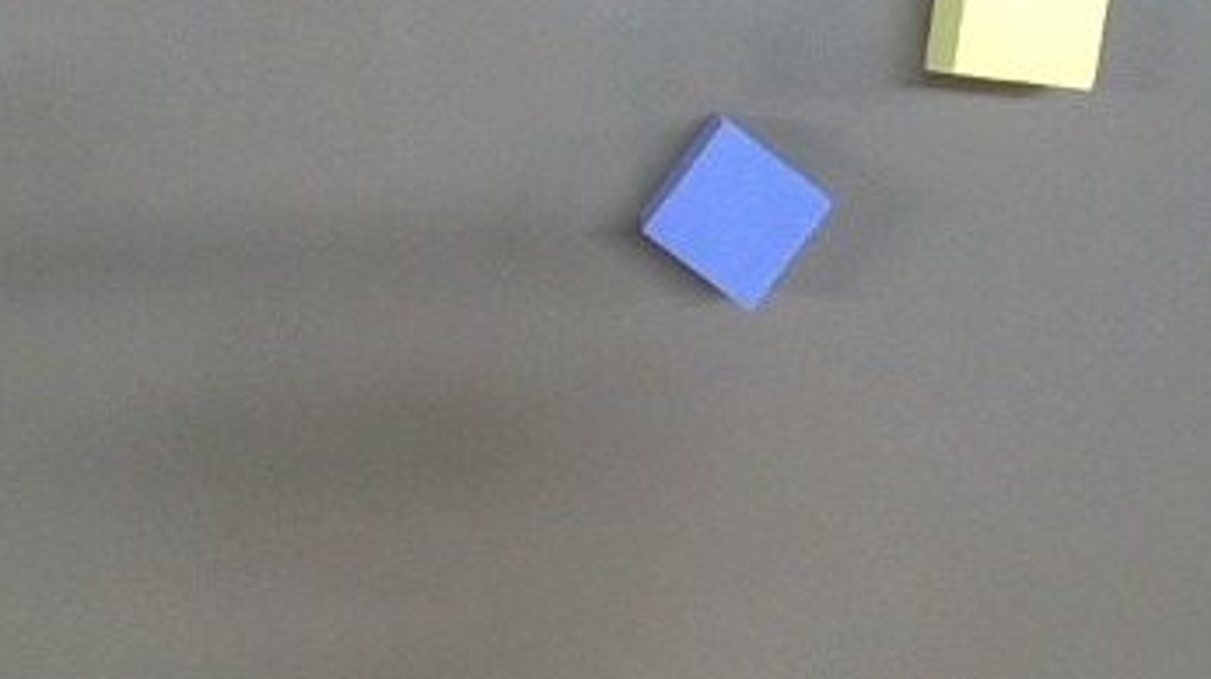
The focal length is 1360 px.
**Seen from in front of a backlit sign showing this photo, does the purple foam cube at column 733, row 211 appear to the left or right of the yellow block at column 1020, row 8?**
left

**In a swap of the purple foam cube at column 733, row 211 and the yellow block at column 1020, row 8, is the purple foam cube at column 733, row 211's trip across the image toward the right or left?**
right

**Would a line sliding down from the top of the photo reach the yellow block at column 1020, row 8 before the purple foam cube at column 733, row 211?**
yes

